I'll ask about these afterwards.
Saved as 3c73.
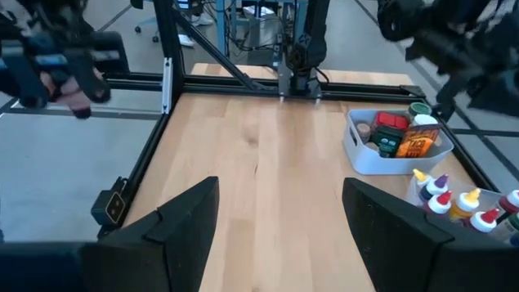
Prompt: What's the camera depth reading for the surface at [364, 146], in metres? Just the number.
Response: 0.55

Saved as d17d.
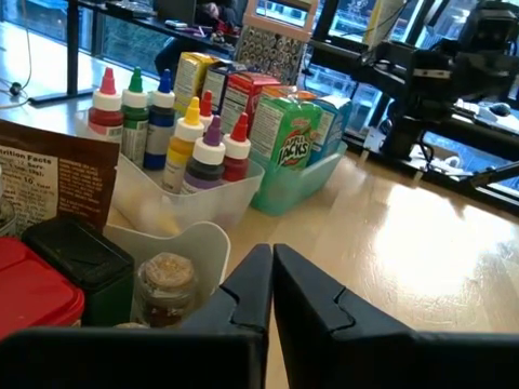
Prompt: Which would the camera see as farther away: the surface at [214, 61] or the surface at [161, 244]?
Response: surface at [214, 61]

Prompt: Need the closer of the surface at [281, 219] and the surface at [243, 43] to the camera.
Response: surface at [281, 219]

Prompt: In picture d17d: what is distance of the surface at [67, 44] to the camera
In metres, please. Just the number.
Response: 2.61

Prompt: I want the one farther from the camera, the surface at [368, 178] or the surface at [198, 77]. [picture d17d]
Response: surface at [368, 178]

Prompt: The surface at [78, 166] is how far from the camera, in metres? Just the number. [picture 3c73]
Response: 1.65

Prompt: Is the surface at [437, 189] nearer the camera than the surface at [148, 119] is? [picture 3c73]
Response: Yes.

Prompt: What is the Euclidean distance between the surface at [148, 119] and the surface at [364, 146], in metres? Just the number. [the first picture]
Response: 1.83

